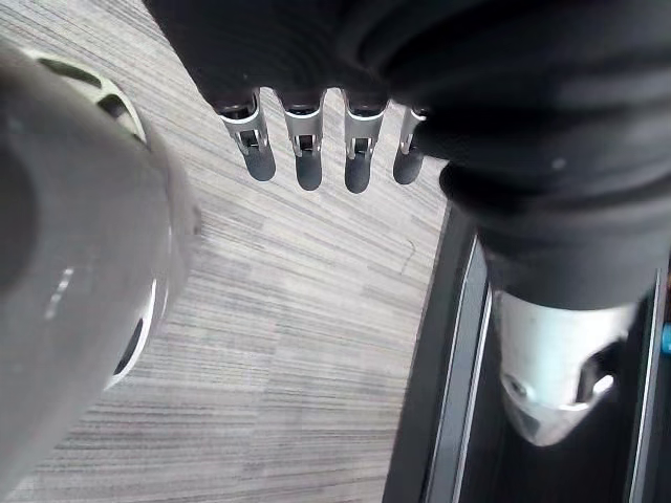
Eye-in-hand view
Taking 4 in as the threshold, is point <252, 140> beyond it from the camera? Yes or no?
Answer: Yes.
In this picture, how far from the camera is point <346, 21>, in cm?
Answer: 6.2 cm.
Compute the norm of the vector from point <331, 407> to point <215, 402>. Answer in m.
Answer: 0.287 m.
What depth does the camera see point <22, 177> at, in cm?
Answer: 13.3 cm.
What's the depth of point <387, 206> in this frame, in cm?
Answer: 87.4 cm.
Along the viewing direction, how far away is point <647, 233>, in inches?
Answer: 2.4 in.
